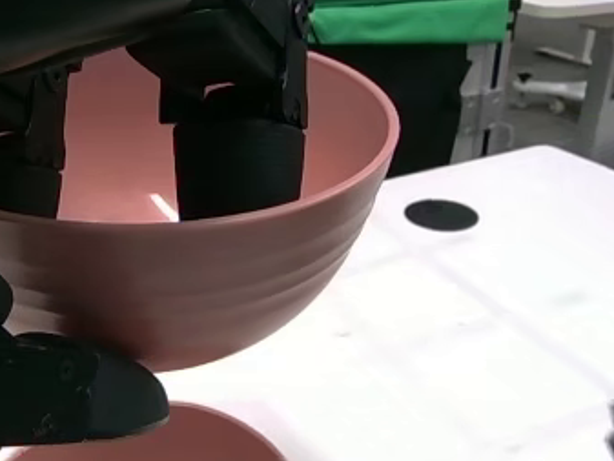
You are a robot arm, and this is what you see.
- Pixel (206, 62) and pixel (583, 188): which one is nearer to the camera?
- Pixel (206, 62).
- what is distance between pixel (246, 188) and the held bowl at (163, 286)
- 23 mm.
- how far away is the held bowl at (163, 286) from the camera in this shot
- 126 mm.
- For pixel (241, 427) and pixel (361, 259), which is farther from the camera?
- Pixel (361, 259).
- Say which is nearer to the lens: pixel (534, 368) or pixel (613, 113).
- Pixel (534, 368).
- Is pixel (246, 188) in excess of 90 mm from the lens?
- Yep.
